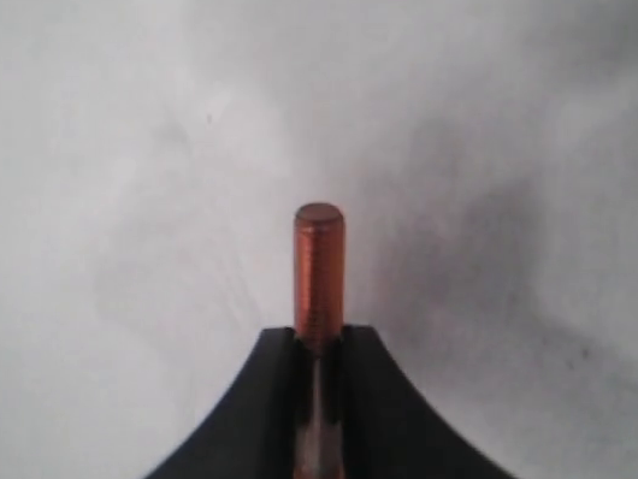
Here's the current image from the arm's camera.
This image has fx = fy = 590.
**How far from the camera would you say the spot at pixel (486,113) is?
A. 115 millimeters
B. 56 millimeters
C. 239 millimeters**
A

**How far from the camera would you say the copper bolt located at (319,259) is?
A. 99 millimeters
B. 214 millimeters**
A

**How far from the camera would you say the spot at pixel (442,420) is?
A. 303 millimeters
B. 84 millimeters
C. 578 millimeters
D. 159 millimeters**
B

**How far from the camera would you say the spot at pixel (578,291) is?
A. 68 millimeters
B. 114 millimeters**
B

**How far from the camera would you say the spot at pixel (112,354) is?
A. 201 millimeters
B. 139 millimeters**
A

